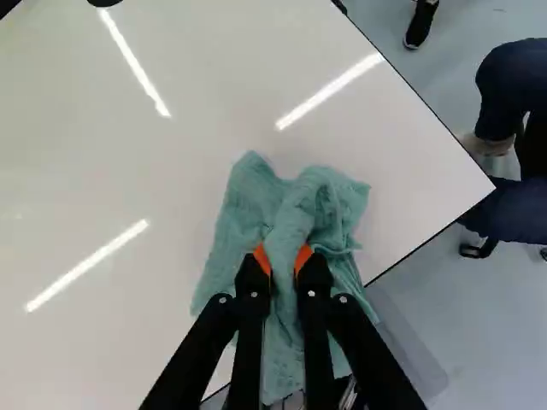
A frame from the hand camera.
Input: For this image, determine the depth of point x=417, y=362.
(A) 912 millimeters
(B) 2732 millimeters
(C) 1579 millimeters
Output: A
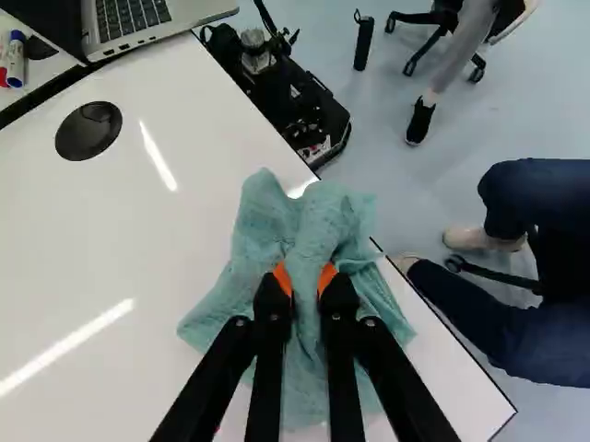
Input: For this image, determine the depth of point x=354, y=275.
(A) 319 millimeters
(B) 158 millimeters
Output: B
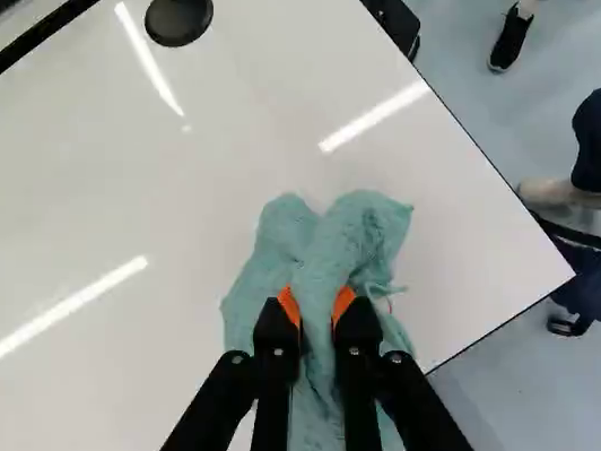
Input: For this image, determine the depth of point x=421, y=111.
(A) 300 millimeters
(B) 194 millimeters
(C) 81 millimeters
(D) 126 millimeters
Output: A
